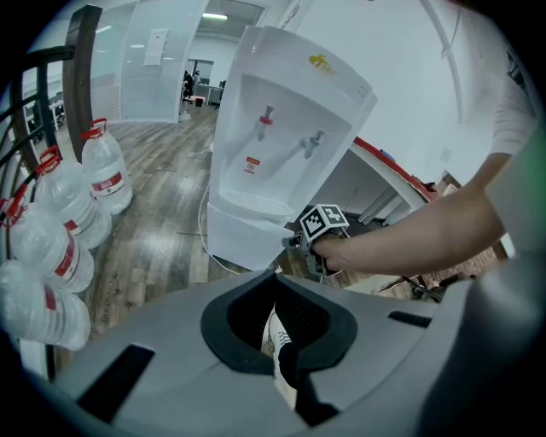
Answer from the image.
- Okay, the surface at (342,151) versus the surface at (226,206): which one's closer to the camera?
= surface at (342,151)
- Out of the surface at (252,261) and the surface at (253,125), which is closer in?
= surface at (253,125)
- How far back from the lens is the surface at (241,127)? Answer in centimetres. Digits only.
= 24.1
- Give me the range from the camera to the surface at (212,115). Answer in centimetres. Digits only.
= 244.8
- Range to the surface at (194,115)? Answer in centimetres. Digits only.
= 213.5
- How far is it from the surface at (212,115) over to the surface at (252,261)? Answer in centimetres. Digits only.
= 348.5
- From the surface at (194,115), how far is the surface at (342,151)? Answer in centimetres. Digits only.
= 333.7
